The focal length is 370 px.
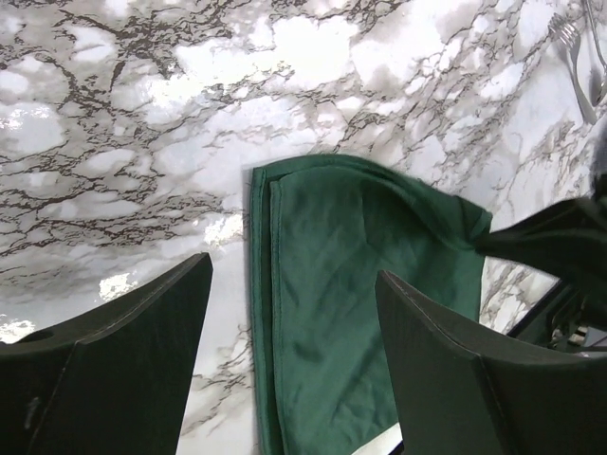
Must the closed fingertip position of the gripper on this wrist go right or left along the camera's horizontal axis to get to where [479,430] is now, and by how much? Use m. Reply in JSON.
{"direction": "right", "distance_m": 0.037}

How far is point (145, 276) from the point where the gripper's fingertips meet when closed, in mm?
91

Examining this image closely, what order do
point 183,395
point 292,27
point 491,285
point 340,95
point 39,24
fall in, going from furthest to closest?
point 491,285, point 340,95, point 292,27, point 39,24, point 183,395

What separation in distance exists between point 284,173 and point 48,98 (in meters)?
0.122

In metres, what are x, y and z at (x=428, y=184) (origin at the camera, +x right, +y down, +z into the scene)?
(0.102, -0.040, 0.311)

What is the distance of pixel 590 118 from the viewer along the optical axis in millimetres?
466

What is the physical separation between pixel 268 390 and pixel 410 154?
8.07 inches

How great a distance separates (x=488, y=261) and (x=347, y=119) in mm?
243

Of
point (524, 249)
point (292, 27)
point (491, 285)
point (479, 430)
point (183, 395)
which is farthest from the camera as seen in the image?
point (491, 285)

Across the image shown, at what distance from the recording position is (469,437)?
6.9 cm

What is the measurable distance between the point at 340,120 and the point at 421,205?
0.345 feet

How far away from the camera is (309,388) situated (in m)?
0.272

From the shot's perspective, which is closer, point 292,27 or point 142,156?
point 142,156

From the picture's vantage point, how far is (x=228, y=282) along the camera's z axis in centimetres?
22.4

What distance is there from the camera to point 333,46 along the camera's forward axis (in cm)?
23.4

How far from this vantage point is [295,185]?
0.767 ft

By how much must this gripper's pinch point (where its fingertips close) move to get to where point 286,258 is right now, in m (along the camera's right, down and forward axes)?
(-0.006, -0.002, 0.091)

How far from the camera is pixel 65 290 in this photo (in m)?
0.176

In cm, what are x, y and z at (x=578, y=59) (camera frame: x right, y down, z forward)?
(31.1, -19.7, 42.0)

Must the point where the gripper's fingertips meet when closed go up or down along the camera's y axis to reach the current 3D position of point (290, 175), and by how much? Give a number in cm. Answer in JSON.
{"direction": "up", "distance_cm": 5.4}

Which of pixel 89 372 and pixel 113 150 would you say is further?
pixel 113 150

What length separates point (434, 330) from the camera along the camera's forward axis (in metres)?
0.085

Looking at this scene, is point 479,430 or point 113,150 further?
point 113,150

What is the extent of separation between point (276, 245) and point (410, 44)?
7.02 inches

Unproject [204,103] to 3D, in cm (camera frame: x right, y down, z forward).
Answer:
(-5.4, -6.8, 19.6)

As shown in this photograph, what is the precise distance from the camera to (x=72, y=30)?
0.520 feet

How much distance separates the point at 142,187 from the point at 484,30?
0.308 m
